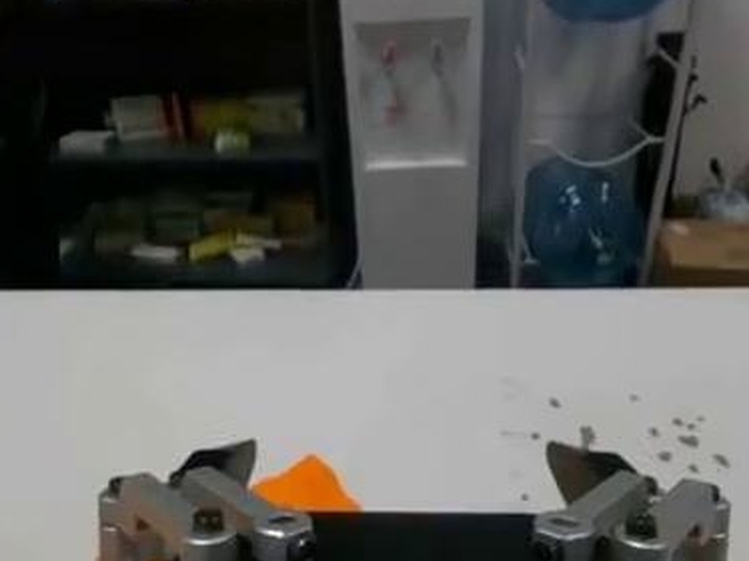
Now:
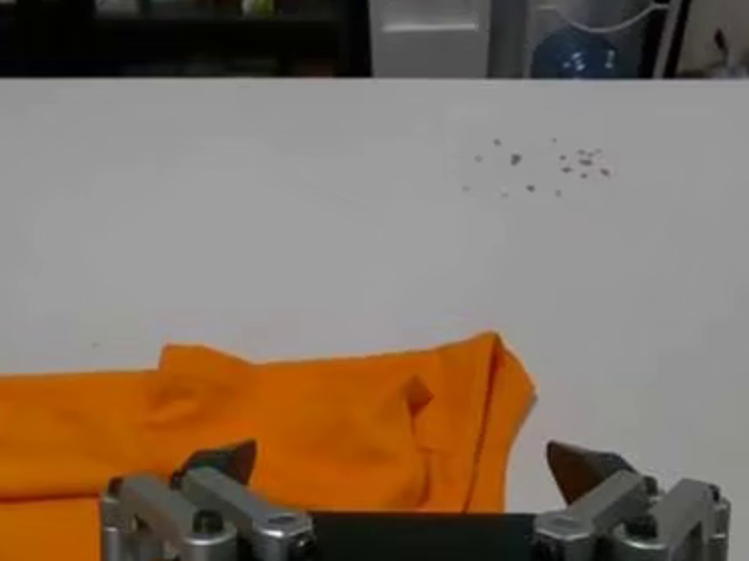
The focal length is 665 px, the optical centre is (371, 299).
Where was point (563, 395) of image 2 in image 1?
out of view
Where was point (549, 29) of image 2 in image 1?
[537, 159]
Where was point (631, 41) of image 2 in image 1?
[624, 171]
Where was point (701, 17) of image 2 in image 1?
[692, 143]
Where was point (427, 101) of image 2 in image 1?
[451, 329]
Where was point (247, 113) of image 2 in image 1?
[210, 352]
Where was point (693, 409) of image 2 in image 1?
out of view
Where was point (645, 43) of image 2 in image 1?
[639, 171]
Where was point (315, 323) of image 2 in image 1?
out of view
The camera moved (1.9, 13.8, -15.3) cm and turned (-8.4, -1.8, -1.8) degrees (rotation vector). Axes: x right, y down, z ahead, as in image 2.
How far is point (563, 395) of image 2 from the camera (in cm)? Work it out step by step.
In image 1: out of view, so can't triangulate
Depth by eye ~ 35.7 cm
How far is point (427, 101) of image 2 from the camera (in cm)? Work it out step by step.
In image 1: (451, 329)
Lens distortion: small
Corrected for the turn = (451, 329) rotated by (8.4, 1.8, 1.8) degrees = (473, 234)
Parallax in y = 234 - 101 = 133 px
Pixels from centre = 234 - 299 = -65 px
Depth = (focal length * move down - pixels from centre * move ahead) / parallax = (665 * 13.8 - (-65) * (-15.3)) / 133 = (9177 - 994.5) / 133 = 8182.5 / 133 = 61.5 cm
